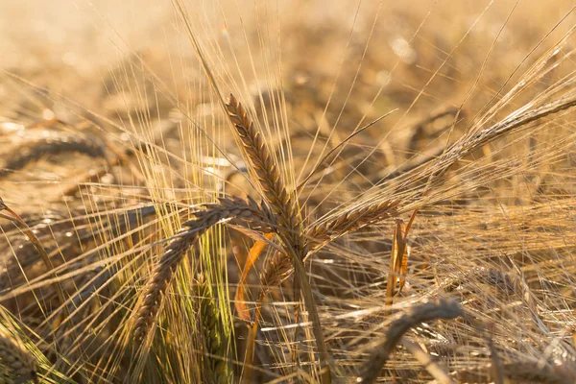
How far should the jaws open to grab the sunlit wheat spike at 283,215?
0.3 inches.
In the real world, how long is the sunlit wheat spike at 283,215?
4.9 inches.
